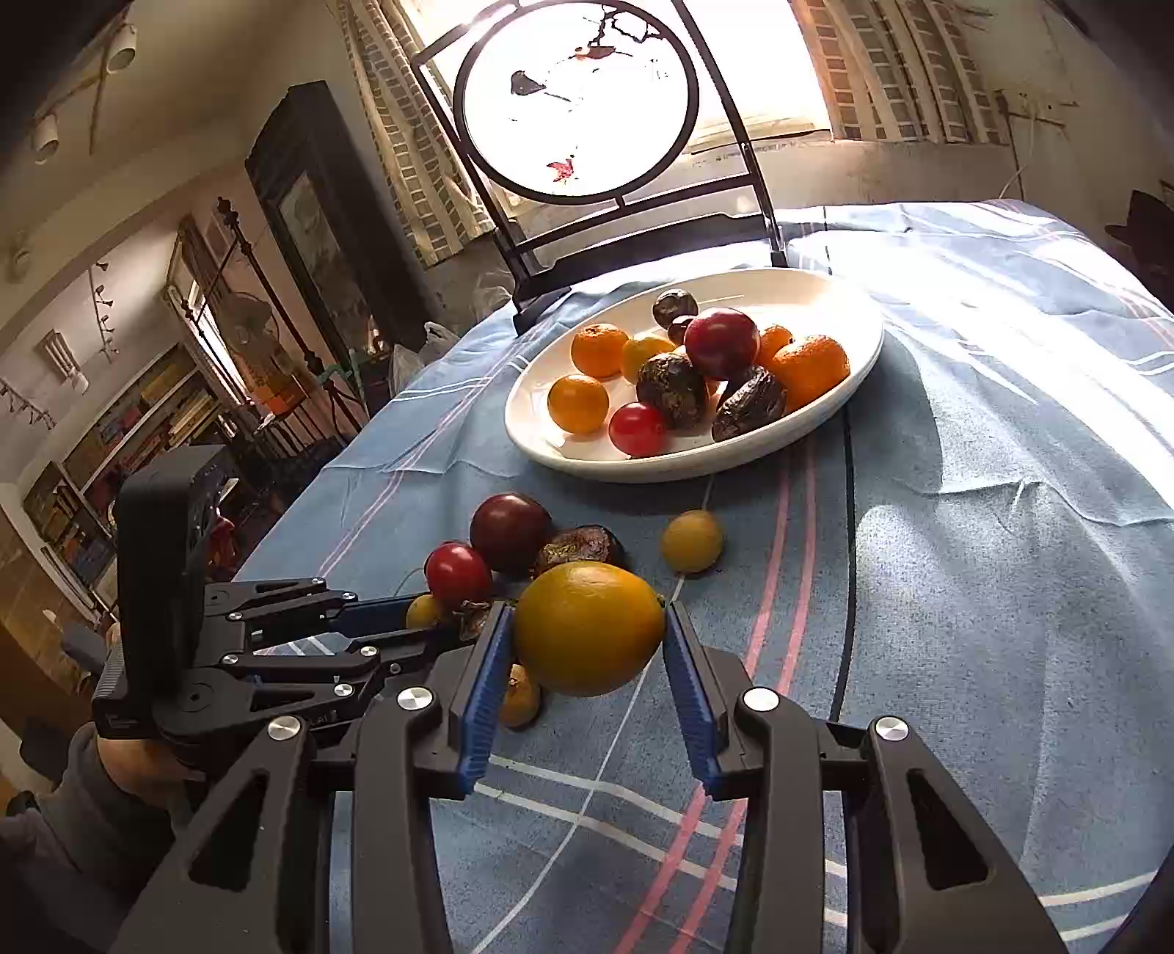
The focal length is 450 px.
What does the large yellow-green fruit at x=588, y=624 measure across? 3.7 cm
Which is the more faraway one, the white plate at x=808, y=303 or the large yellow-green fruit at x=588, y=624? the white plate
